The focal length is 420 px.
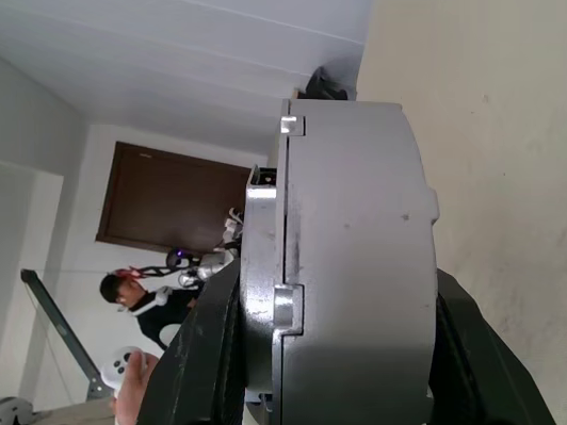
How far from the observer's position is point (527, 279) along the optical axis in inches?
9.72

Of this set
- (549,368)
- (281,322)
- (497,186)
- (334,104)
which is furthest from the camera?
(497,186)

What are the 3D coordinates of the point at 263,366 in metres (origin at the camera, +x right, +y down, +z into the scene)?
(-0.004, 0.028, 0.076)

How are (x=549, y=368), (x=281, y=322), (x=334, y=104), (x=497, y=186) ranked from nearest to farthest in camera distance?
1. (x=281, y=322)
2. (x=334, y=104)
3. (x=549, y=368)
4. (x=497, y=186)

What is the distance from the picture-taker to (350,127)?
85mm

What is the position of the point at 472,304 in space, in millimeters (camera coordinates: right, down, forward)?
(34, 16, 76)

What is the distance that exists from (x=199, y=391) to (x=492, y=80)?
33.8cm

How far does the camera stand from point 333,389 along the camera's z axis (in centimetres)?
6.9

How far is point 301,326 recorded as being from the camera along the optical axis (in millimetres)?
67

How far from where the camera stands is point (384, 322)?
0.221 feet

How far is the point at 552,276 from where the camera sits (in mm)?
228

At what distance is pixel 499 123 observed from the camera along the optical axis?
0.304 metres

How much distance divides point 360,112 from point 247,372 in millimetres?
56

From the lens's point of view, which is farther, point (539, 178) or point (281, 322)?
point (539, 178)

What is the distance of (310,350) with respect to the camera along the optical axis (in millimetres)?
68

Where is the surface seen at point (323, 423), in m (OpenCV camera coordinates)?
(0.007, 0.035, 0.070)

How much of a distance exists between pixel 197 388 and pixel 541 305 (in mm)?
232

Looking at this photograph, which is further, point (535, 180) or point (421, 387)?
point (535, 180)

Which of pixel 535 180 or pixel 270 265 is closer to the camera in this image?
pixel 270 265

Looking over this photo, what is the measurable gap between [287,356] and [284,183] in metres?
0.029

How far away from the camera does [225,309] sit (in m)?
0.073

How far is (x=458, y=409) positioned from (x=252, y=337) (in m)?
0.035

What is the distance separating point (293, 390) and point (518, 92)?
294mm
